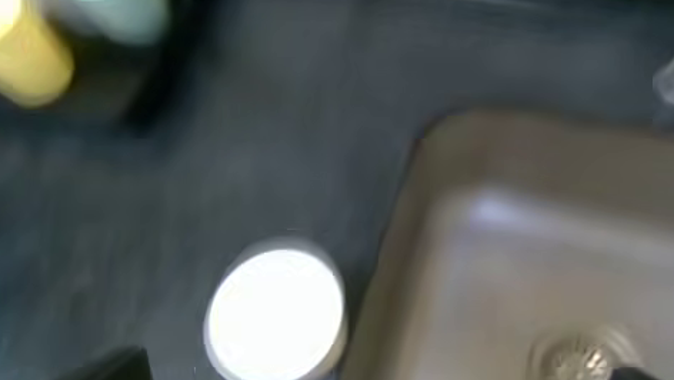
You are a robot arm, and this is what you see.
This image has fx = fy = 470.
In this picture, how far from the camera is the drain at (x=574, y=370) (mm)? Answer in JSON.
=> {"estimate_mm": 296}
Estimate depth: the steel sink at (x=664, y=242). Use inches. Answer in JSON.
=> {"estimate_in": 12.7}
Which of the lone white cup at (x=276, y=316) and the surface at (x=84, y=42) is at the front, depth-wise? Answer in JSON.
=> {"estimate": "lone white cup at (x=276, y=316)"}
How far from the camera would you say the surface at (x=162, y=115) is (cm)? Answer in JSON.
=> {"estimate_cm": 44.5}
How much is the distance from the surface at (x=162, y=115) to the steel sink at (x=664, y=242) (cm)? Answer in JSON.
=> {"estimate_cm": 43.2}
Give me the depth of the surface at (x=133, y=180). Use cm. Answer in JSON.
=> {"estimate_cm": 42.1}
